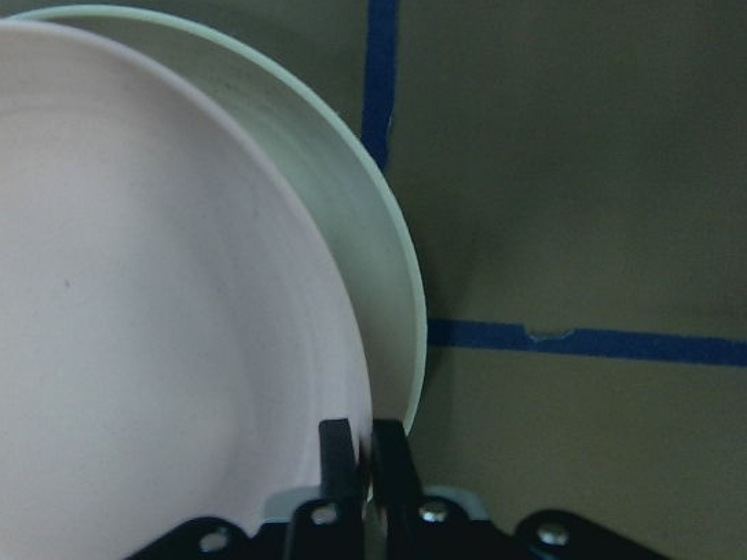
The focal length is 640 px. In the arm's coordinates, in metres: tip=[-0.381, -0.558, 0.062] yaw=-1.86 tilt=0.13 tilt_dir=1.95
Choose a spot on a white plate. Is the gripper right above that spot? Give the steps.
White plate: pixel (112, 329)
Spot straight below the gripper: (364, 387)
Gap right in the image ≈ -0.073 m
Gap up in the image ≈ 0.024 m
Image right, in the arm's axes = (cos(yaw), sin(yaw)) = (cos(-1.86), sin(-1.86)) = (-0.285, -0.958)
Image up, in the arm's axes = (-sin(yaw), cos(yaw)) = (0.958, -0.285)
Move = gap right * image right + gap up * image up = -0.073 * (-0.285, -0.958) + 0.024 * (0.958, -0.285) = (0.044, 0.063) m
New position = tip + move = (-0.381, -0.558) + (0.044, 0.063) = (-0.337, -0.495) m
Length of the move = sqrt(0.044^2 + 0.063^2) = 0.077 m
Lined up (within 0.02 m)? 0.077 >= 0.02, so no
